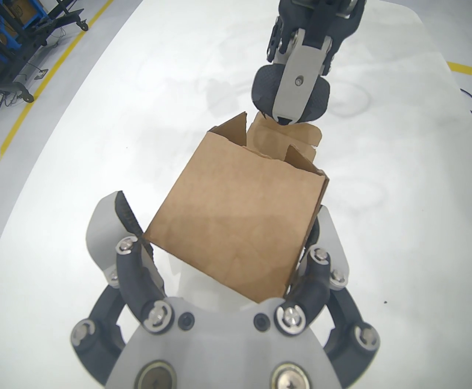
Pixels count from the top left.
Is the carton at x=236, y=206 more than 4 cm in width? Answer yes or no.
yes

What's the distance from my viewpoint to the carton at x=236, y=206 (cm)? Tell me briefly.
Looking through the camera, the carton at x=236, y=206 is about 9.6 cm away.

